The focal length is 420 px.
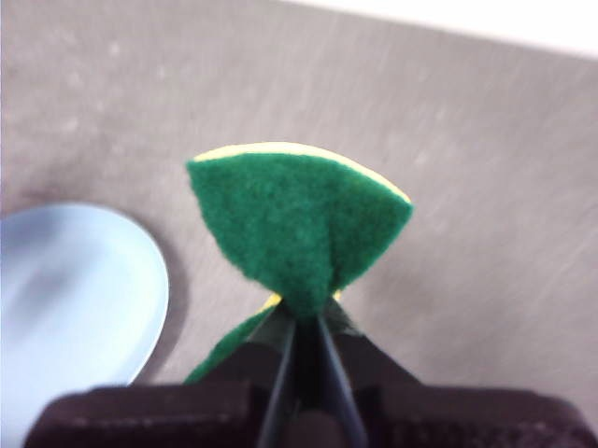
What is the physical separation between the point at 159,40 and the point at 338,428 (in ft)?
1.920

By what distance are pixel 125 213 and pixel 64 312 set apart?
0.340ft

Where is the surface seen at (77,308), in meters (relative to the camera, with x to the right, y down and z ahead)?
(-0.185, 0.069, 0.342)

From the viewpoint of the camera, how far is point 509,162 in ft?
1.505

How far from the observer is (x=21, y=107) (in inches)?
18.51

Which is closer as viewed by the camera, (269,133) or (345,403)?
(345,403)

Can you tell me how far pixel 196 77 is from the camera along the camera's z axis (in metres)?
0.511

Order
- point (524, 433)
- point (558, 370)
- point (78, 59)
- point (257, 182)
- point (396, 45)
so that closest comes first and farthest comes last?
1. point (524, 433)
2. point (257, 182)
3. point (558, 370)
4. point (78, 59)
5. point (396, 45)

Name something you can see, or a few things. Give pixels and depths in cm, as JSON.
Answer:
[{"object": "plate", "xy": [69, 300], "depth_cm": 34.6}, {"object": "sponge", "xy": [293, 218], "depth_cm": 11.6}]

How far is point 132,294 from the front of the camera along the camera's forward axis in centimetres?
35.0

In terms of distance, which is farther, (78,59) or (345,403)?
(78,59)

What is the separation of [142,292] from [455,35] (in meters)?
0.526

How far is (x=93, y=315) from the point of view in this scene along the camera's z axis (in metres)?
0.340

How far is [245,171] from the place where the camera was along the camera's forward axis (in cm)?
11.9

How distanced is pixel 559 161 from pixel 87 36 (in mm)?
591

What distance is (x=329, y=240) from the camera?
11.9 cm

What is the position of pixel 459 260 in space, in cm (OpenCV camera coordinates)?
(14.1, 3.5, 39.1)

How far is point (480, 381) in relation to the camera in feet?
1.092
